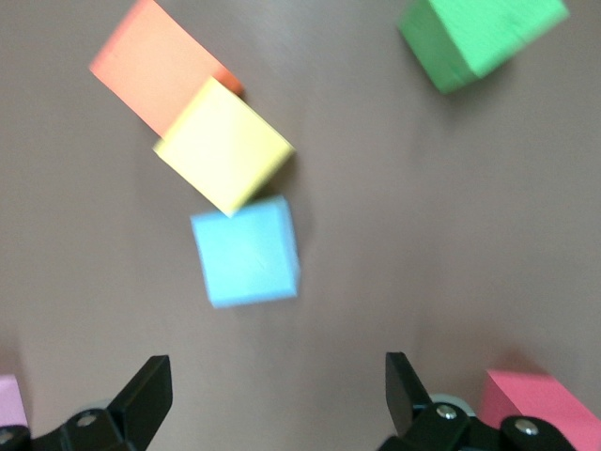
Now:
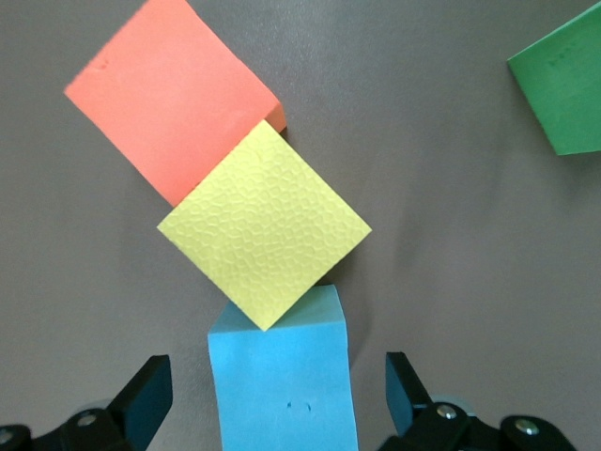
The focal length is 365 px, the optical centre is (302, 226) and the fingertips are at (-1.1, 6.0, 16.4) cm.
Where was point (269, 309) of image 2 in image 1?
[230, 201]
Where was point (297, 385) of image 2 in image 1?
[255, 254]
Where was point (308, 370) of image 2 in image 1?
[261, 244]
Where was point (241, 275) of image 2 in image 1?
[209, 178]
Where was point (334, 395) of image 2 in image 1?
[279, 259]
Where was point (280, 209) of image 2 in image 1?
[228, 133]
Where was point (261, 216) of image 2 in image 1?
[216, 138]
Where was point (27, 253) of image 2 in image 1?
[72, 188]
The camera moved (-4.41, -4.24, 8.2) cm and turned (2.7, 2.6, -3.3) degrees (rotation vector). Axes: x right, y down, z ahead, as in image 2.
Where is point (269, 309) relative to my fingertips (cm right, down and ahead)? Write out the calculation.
Same point in image 1: (230, 201)
Lens distortion: small
Without the rotation = (230, 201) rotated by (-2.7, -2.6, 3.3) degrees = (214, 213)
Parallax in y = 213 − 309 = -96 px
Pixels from centre = 213 − 226 = -13 px
Depth = (focal length × move down − pixels from centre × move ahead) ÷ parallax = (365 × (-4.24) − (-13) × 8.2) ÷ (-96) = (-1547.6 − (-106.6)) ÷ (-96) = -1441 ÷ (-96) = 15.0 cm
Right of the camera = (x − centre x) × depth ÷ focal length = (269 − 302) × 15.0 ÷ 365 = -1.4 cm
Down from the camera = (y − centre y) × depth ÷ focal length = (309 − 226) × 15.0 ÷ 365 = 3.4 cm
From the fingertips = (right, down, depth) − fingertips = (-1.4, 3.4, 15.0) − (-1.1, 6.0, 16.4) = (-0.3, -2.6, -1.4) cm
Between the fingers? no
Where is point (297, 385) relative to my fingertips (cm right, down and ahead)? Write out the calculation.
Same point in image 1: (255, 254)
Lens distortion: small
Without the rotation = (255, 254) rotated by (-2.7, -2.6, 3.3) degrees = (236, 268)
Parallax in y = 268 − 385 = -117 px
Pixels from centre = 268 − 226 = 42 px
Depth = (focal length × move down − pixels from centre × move ahead) ÷ parallax = (365 × (-4.24) − 42 × 8.2) ÷ (-117) = (-1547.6 − 344.4) ÷ (-117) = -1892 ÷ (-117) = 16.2 cm
Right of the camera = (x − centre x) × depth ÷ focal length = (297 − 302) × 16.2 ÷ 365 = -0.2 cm
Down from the camera = (y − centre y) × depth ÷ focal length = (385 − 226) × 16.2 ÷ 365 = 7.1 cm
From the fingertips = (right, down, depth) − fingertips = (-0.2, 7.1, 16.2) − (-1.1, 6.0, 16.4) = (0.9, 1.1, -0.2) cm
Between the fingers? maybe
